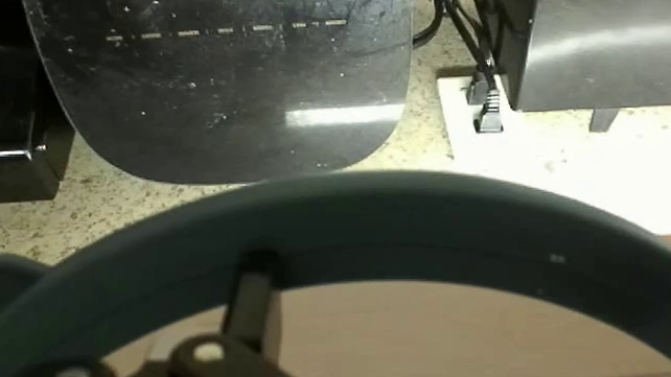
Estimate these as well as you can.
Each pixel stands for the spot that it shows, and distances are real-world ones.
Prompt: how far between point (268,371) and point (475,2)
Response: 666 millimeters.

Prompt: I need to know which is nearer the camera, point (475,2) or point (488,360).
Response: Point (488,360).

Prompt: Would point (64,123) be more than 240 millimeters from the camera in this shot?
Response: Yes.

Prompt: Depth of point (577,124) from the viewer?
Response: 694 millimeters.

Prompt: Tell me if point (40,15) is nearer to the camera than 900 millimeters.
Response: Yes.

Prompt: Which object, point (268,371) or point (71,17), has more distance to the camera?
Response: Point (71,17).

